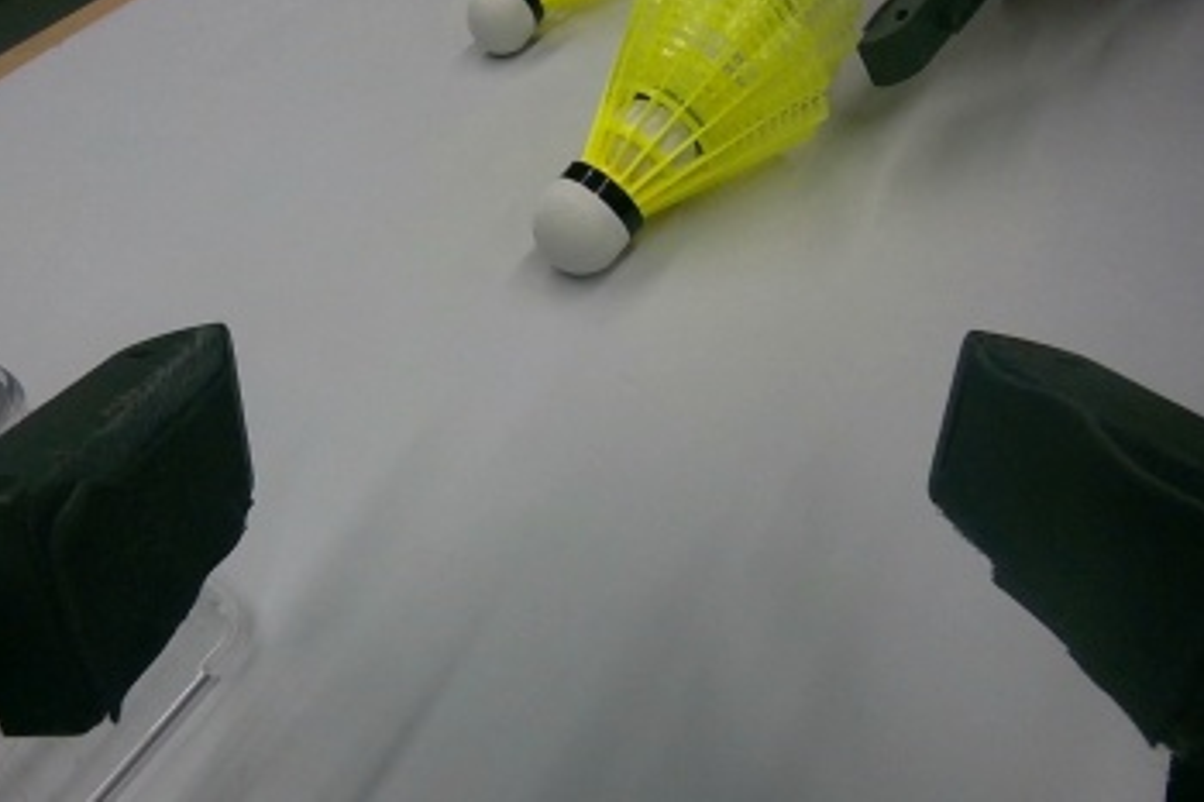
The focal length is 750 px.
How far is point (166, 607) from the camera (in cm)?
7.3
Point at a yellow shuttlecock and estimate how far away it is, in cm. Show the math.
Position in the image: (737, 39)
Edges: (609, 80), (771, 155)
Span in pixels = √((771 − 609)² + (155 − 80)²) = 179 px
Physical span ≈ 5.2 cm
Distance from the camera = focal length × physical span / span in pixels = 750 × 5.2 / 179 = 21.8 cm
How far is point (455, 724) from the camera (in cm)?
14.2
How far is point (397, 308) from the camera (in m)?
0.22
